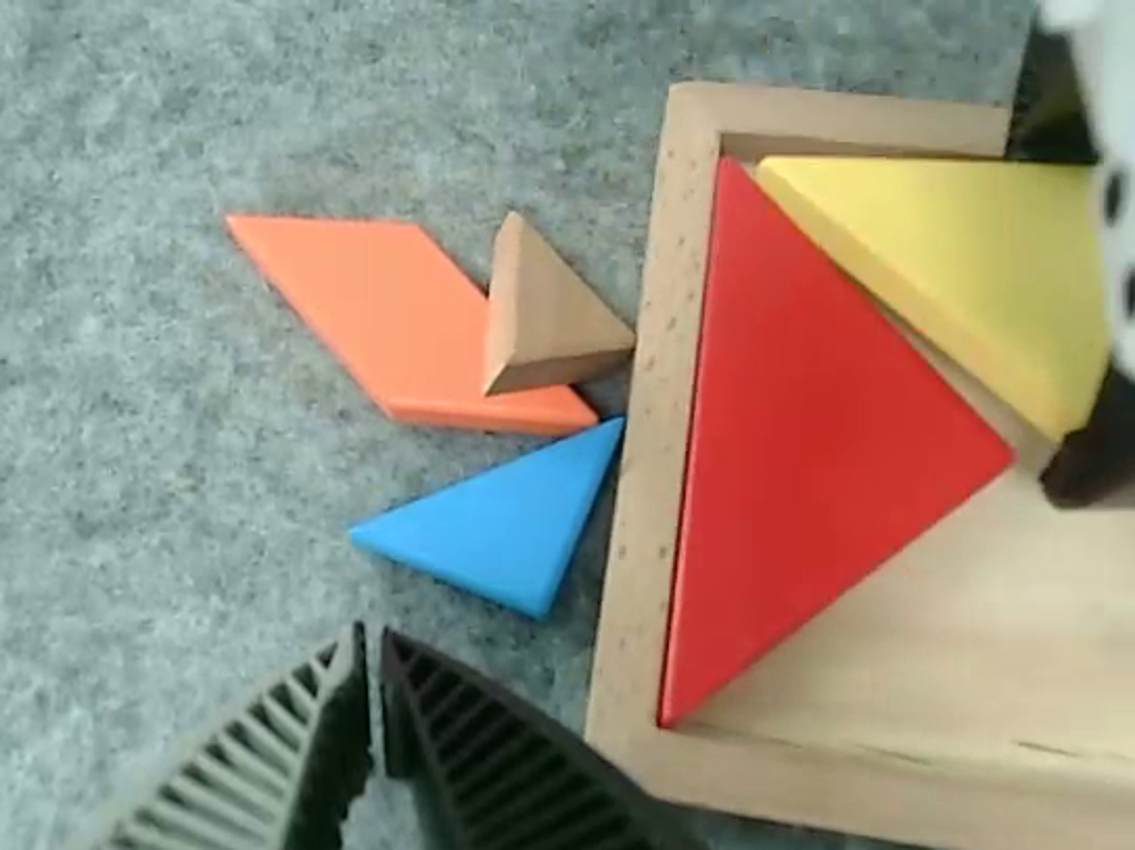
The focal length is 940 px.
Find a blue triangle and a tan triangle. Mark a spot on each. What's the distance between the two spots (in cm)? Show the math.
Blue triangle: at (500, 523), depth ≈ 14.8 cm
Tan triangle: at (542, 322), depth ≈ 15.1 cm
Gap in the image plane ≈ 3.3 cm
Depth gap = 15.1 − 14.8 = 0.3 cm
Straight-line distance = √(gap in the image plane² + depth gap²) = √(3.3² + 0.3²) = 3.3 cm
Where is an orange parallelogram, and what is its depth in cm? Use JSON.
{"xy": [385, 314], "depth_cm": 15.9}
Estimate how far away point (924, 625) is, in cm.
14.6
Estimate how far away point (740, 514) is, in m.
0.142
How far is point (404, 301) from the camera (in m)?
0.160
